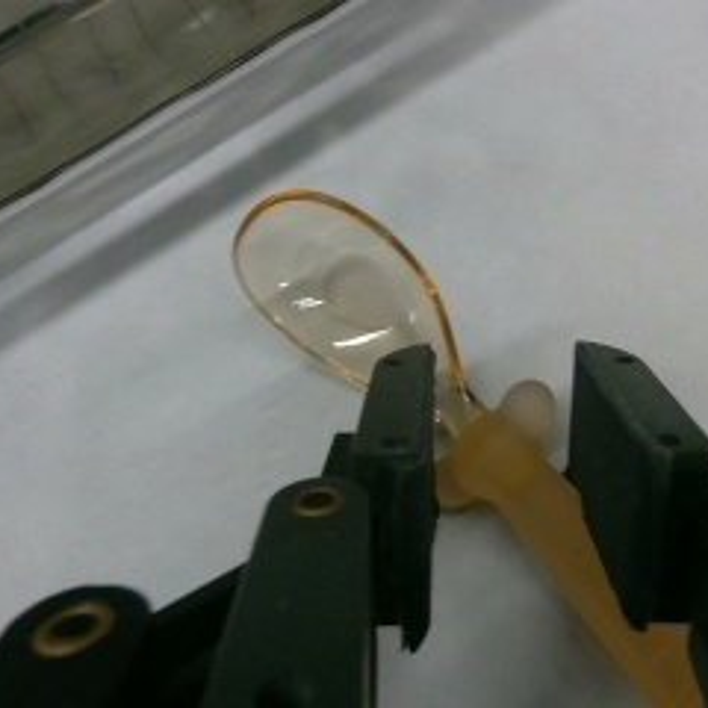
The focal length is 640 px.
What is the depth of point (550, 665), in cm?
10.5
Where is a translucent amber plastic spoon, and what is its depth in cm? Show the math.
Location: (343, 296)
Edge pixels: (440, 493), (544, 389)
Apparent size = sqrt((544 - 440)^2 + (493 - 389)^2) = 147 px
Real size ≈ 2.6 cm
Distance from the camera = focal length * real size / apparent size = 640 * 2.6 / 147 = 11.3 cm
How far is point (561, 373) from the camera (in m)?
0.116
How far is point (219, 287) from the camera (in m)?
0.121
